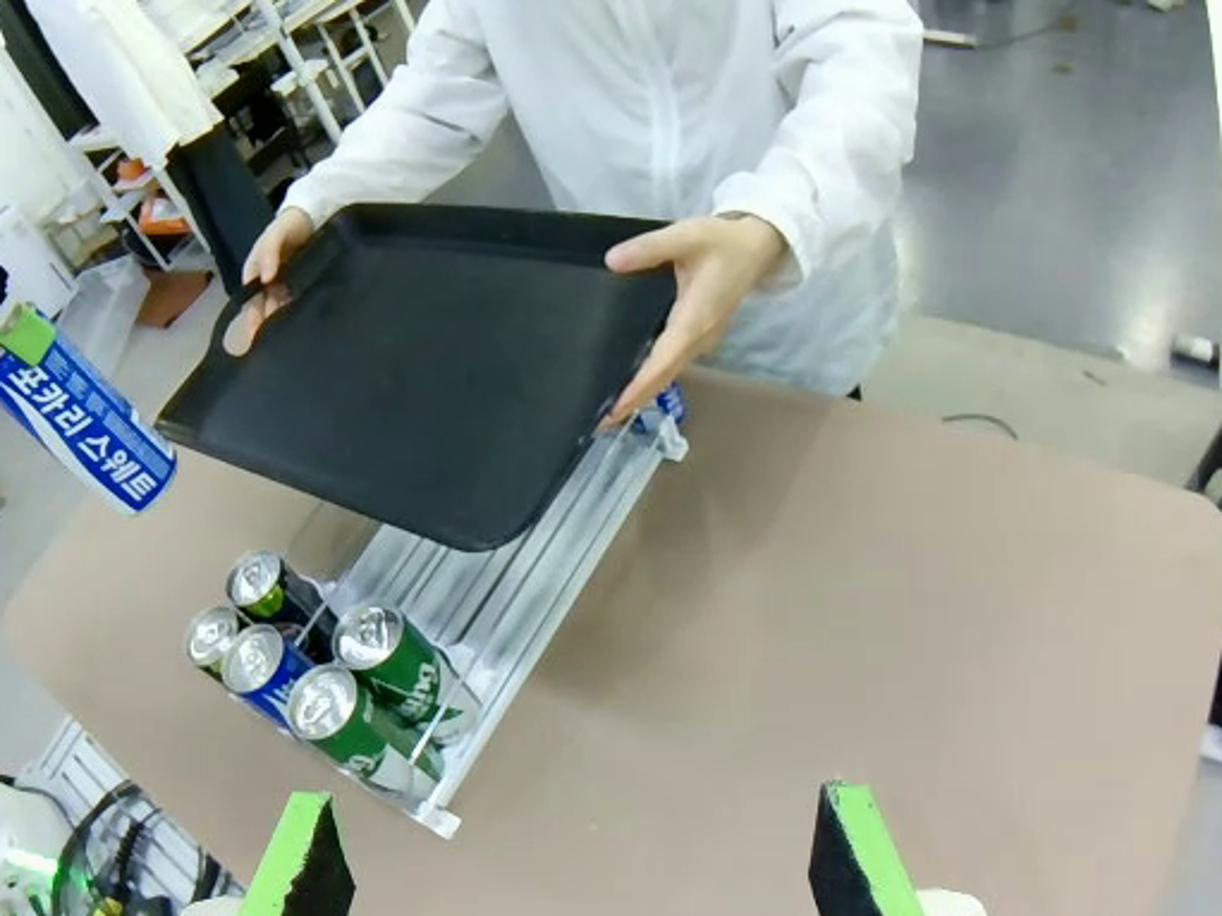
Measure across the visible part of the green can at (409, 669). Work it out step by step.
Actual size ≈ 4.8 cm
Edges: (384, 698), (431, 645)
Size in the image = sqrt((431 - 384)^2 + (698 - 645)^2) = 71 px
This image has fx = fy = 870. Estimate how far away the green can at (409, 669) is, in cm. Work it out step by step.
Depth = focal length * actual size / size in the image = 870 * 4.8 / 71 = 58.8 cm
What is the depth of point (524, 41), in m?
0.67
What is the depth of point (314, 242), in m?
0.73
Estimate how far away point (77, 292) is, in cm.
308.4
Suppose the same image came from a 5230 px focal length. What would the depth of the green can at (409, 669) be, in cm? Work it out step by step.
Depth = focal length * actual size / size in the image = 5230 * 4.8 / 71 = 353.6 cm
